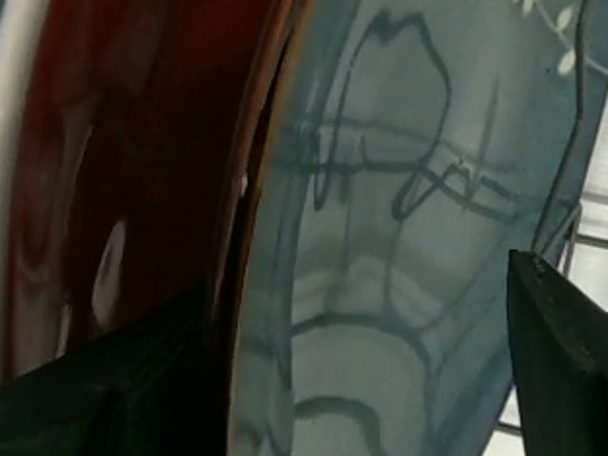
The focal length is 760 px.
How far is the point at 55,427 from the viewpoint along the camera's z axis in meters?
0.070

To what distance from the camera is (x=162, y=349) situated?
98 mm

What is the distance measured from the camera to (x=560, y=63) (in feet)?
0.708

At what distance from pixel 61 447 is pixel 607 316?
0.068m

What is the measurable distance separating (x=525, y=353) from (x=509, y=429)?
0.222 m

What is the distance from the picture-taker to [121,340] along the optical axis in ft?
0.335

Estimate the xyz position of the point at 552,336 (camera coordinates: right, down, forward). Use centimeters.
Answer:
(3.3, 1.4, 9.8)

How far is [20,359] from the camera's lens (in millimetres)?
105

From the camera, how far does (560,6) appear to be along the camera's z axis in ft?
0.670

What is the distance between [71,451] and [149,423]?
1.9 centimetres

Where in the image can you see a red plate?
(158, 94)

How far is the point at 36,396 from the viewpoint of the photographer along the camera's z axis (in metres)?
0.084

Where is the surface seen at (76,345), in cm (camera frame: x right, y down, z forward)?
(-3.1, 1.6, 11.1)

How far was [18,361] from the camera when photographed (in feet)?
0.343
